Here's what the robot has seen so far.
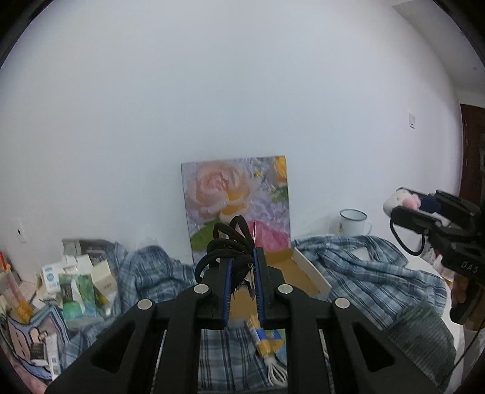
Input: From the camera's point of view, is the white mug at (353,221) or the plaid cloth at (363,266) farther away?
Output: the white mug
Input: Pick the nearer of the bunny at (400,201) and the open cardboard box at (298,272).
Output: the bunny
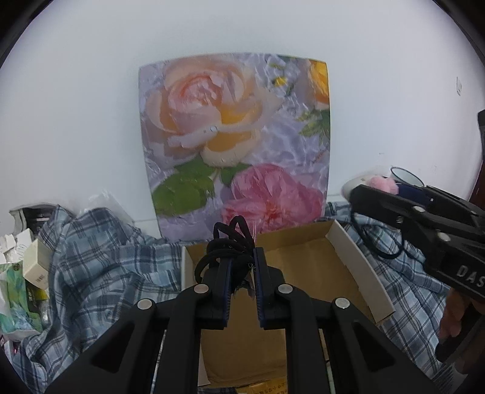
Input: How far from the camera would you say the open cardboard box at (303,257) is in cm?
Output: 26.7cm
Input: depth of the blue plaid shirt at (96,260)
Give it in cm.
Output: 21.1cm
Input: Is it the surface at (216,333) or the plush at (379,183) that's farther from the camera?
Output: the surface at (216,333)
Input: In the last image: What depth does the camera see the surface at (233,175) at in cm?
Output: 27.4cm
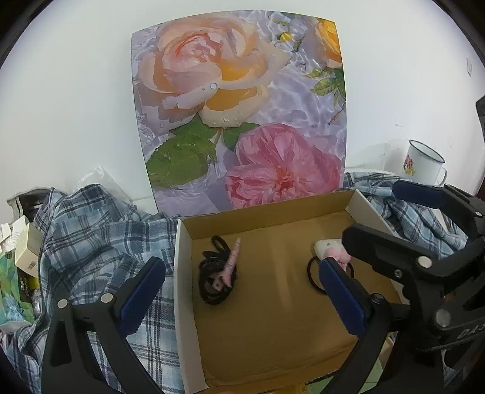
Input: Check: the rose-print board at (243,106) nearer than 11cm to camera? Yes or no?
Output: no
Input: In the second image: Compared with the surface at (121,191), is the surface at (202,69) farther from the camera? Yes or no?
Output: no
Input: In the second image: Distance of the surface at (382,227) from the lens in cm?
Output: 26.1cm
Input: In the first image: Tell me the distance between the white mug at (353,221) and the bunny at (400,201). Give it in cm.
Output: 47.9cm
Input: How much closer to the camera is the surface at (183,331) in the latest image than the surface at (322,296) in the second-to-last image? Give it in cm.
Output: 9.6cm
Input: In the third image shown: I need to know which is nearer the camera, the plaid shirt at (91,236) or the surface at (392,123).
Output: the plaid shirt at (91,236)
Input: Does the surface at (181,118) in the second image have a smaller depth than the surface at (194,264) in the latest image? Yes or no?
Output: no
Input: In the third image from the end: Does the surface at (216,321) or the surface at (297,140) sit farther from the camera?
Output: the surface at (297,140)
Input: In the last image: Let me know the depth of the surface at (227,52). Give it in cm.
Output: 17.4cm
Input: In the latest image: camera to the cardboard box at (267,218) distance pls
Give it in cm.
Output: 22.7cm
